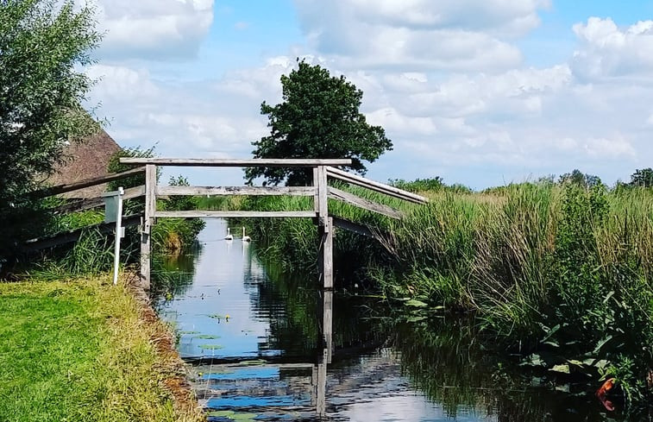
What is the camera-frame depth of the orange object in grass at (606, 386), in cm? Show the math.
Edges: (614, 378), (598, 396)
Real size across the view ≈ 25.9 cm
Size in pixels = sqrt((614 - 598)^2 + (396 - 378)^2) = 24 px
Focal length ≈ 920 px
Depth = focal length * real size / size in pixels = 920 * 25.9 / 24 = 992.8 cm
